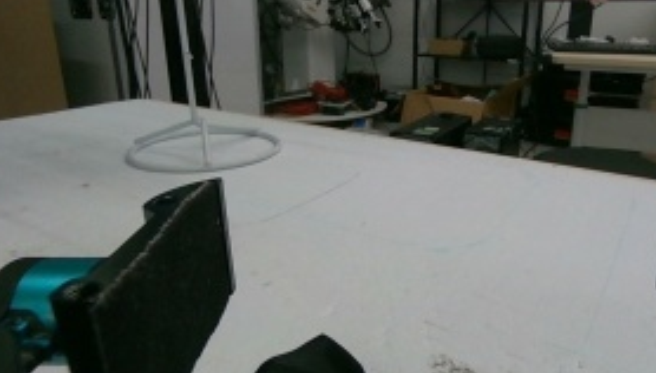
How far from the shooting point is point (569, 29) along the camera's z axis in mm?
1687

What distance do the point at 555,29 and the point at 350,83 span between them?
51.51 inches

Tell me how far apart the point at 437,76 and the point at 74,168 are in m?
3.097

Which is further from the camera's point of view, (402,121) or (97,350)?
(402,121)

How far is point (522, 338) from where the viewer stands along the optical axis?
0.692 feet

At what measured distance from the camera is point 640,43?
56.60 inches

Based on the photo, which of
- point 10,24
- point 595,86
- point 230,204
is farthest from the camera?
point 595,86

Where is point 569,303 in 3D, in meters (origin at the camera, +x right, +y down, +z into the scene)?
(0.115, 0.056, 0.232)

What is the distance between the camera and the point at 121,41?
214.1 cm

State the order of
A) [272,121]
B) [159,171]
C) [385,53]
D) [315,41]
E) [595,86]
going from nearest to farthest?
[159,171] → [272,121] → [595,86] → [315,41] → [385,53]

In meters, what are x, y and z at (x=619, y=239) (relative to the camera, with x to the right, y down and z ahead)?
(0.177, 0.032, 0.292)

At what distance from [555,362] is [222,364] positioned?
13.2 centimetres

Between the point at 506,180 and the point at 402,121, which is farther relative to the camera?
the point at 402,121

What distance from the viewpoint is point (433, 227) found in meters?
0.321

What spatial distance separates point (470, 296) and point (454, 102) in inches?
98.14

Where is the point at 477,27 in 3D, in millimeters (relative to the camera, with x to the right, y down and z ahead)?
(959, -1018, 3170)

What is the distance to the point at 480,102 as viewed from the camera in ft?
8.377

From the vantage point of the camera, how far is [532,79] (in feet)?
8.905

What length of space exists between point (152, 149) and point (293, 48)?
2.773 m

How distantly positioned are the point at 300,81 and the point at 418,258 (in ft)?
9.887

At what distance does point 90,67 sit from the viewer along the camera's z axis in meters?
2.380

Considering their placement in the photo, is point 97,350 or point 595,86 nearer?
point 97,350

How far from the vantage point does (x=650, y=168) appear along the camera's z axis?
3.549ft
